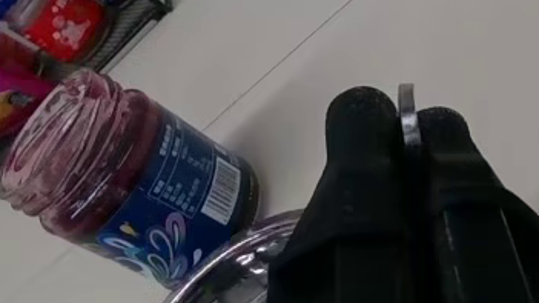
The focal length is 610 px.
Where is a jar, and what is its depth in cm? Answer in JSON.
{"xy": [111, 169], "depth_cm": 21.5}
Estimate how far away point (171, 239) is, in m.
0.232
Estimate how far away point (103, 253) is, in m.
0.236
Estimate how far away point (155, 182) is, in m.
0.223
